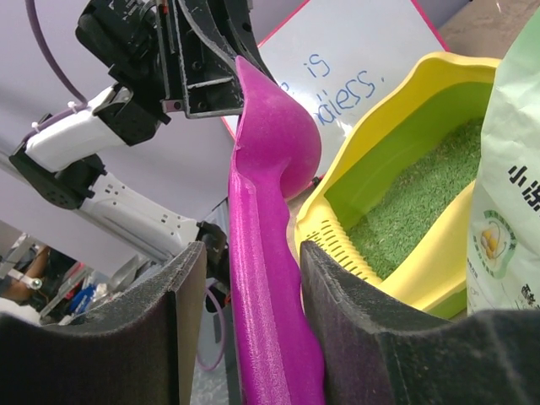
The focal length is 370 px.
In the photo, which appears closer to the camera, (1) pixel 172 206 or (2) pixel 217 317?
(2) pixel 217 317

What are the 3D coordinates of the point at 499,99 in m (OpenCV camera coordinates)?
(0.148, -0.066, 0.242)

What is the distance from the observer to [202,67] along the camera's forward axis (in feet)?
0.908

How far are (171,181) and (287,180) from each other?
0.829 m

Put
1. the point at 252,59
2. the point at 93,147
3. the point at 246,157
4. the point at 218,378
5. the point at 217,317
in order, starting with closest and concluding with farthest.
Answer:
the point at 246,157 → the point at 252,59 → the point at 93,147 → the point at 218,378 → the point at 217,317

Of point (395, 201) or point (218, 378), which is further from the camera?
point (218, 378)

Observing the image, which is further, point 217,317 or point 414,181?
point 217,317

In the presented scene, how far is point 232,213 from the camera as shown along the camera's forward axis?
5.50 inches

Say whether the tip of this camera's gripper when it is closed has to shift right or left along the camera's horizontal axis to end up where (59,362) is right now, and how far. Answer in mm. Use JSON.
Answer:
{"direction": "left", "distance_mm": 20}

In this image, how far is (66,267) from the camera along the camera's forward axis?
1739mm

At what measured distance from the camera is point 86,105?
0.437 m

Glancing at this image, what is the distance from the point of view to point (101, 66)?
75.8 centimetres

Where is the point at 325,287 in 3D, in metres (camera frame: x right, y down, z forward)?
(0.015, 0.023, 0.101)

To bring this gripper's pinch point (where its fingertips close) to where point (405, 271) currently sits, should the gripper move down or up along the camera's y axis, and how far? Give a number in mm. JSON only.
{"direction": "down", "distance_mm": 54}

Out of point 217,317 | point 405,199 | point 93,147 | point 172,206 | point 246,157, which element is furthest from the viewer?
point 172,206

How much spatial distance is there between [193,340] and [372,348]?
79mm

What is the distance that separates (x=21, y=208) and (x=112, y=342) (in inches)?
42.85

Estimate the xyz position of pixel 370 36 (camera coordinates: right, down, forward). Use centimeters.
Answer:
(17.7, -29.2, 65.5)

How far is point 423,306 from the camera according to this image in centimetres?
37.6

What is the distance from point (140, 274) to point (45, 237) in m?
0.284

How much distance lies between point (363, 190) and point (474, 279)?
32.2cm

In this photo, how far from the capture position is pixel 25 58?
72.2cm

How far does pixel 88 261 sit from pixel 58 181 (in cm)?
65.1

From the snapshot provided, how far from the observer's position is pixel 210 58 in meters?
0.269

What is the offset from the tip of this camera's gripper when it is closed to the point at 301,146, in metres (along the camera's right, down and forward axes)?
(0.021, -0.043, 0.019)

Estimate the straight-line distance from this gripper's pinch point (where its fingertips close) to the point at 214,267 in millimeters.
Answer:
555

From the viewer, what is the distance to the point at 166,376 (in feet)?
0.284
